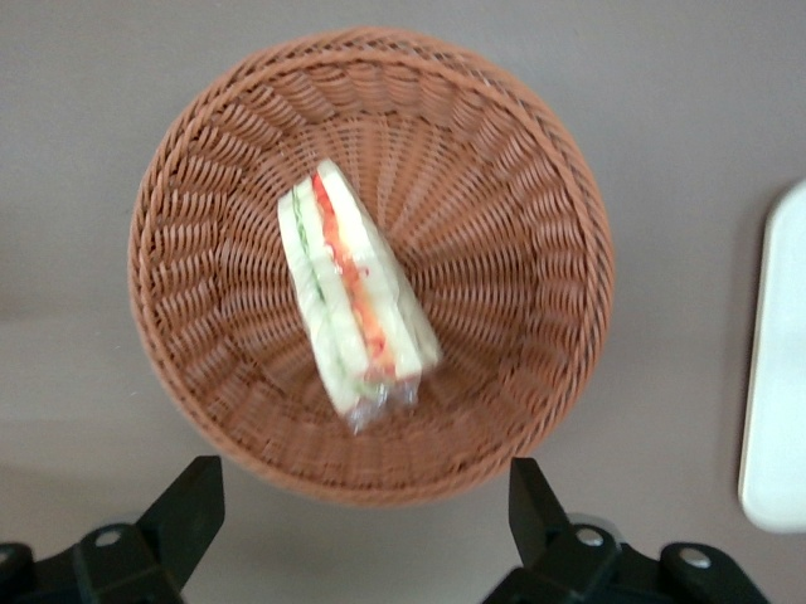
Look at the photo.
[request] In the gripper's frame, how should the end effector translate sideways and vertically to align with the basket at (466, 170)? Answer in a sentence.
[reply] It's 52 mm right and 114 mm up.
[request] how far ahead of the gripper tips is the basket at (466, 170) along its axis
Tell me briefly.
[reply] About 172 mm.
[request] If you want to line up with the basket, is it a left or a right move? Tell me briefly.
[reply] Right, no doubt.
